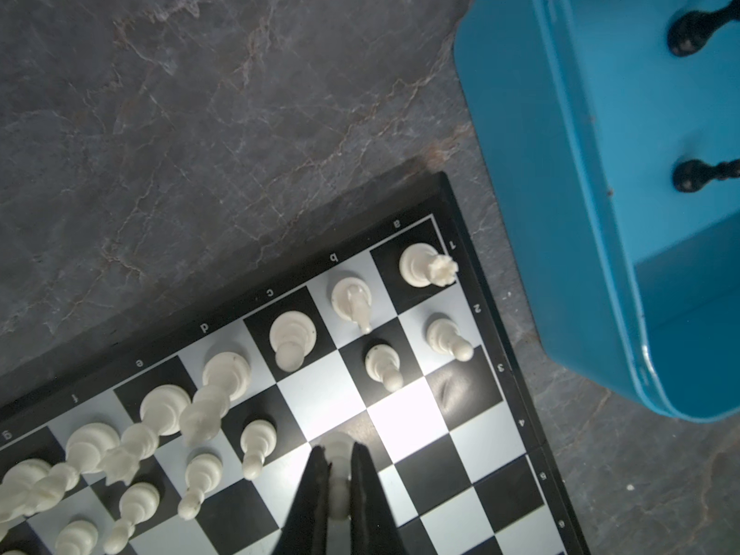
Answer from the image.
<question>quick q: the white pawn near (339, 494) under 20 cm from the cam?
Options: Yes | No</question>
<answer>Yes</answer>
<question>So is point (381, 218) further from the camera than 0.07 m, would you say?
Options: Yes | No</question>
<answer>Yes</answer>
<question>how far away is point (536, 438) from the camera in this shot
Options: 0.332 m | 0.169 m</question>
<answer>0.169 m</answer>
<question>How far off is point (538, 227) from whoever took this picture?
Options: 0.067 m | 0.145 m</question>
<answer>0.145 m</answer>
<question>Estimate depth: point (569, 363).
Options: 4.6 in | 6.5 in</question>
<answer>6.5 in</answer>
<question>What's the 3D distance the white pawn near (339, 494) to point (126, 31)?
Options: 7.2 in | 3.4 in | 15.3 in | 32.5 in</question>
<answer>7.2 in</answer>
